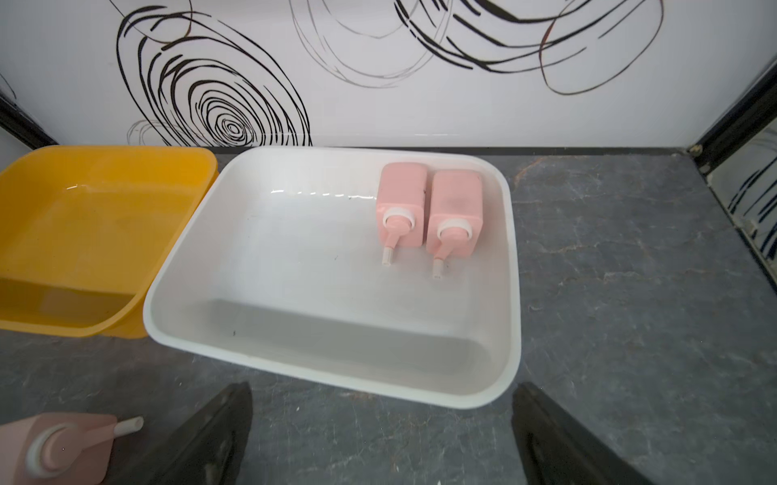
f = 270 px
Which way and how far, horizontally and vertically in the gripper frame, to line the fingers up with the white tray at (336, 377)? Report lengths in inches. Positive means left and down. [1.4, 3.8]
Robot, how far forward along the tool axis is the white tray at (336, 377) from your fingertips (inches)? 3.3
